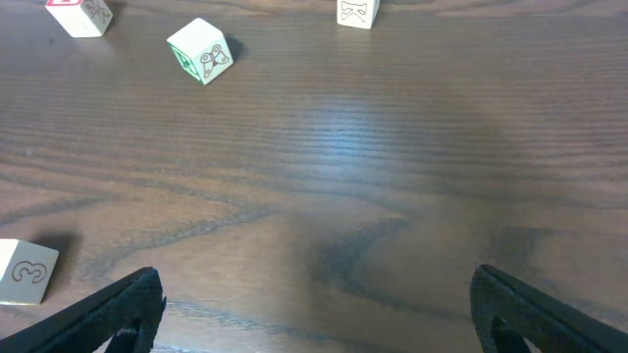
Operator: How far is the green-patterned block at (201, 51) from me, looking through this camera? Use a full sentence.
Robot: The distance between the camera and the green-patterned block at (201, 51) comes out to 22.0 cm.
Operator: How far is the point at (194, 241) from me, looking through this camera? Use a full sentence.
Robot: The distance between the camera and the point at (194, 241) comes out to 18.7 cm.
Operator: How far is the point at (146, 75) from me, looking through this camera? Use a full sentence.
Robot: The distance between the camera and the point at (146, 75) comes out to 25.1 cm.
Operator: How far is the point at (292, 198) from me, looking through this camera? Use a full sentence.
Robot: The distance between the camera and the point at (292, 198) comes out to 19.5 cm.
Operator: How far is the point at (47, 195) from me, looking through this camera? Use a full sentence.
Robot: The distance between the camera and the point at (47, 195) comes out to 20.8 cm.
